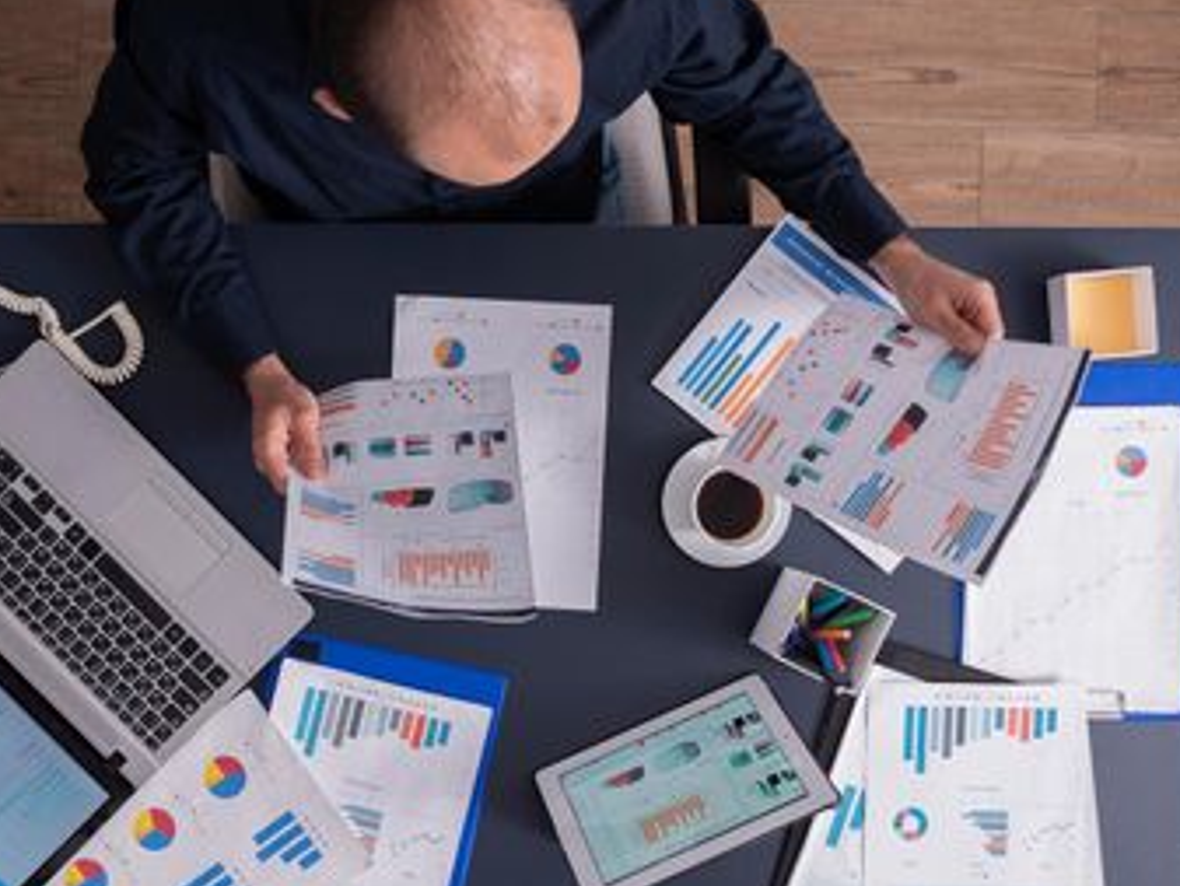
Give me a length estimate for the paper with bar chart @ 905,432. 28 cm
